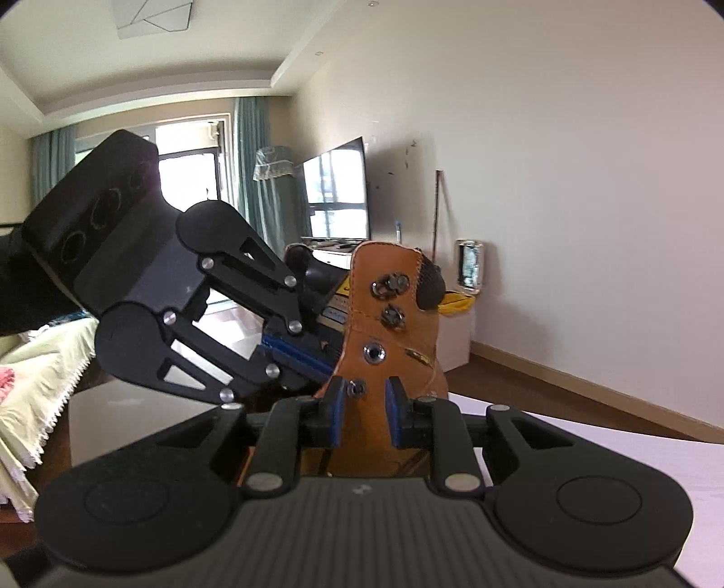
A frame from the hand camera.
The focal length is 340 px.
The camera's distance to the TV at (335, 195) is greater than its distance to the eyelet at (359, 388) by 2.53 m.
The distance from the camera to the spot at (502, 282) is 1.63 m.
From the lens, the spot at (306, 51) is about 2.31 m away.
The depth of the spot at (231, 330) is 2.81 m.
